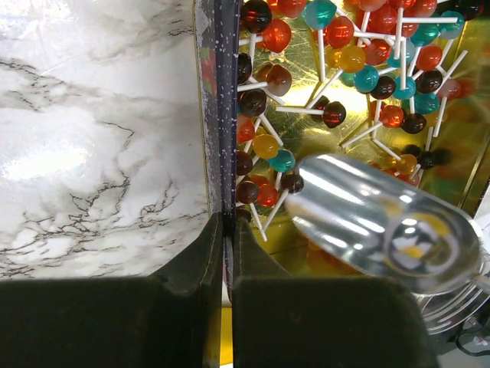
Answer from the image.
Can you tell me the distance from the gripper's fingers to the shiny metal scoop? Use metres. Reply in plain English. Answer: Estimated at 0.094 meters.
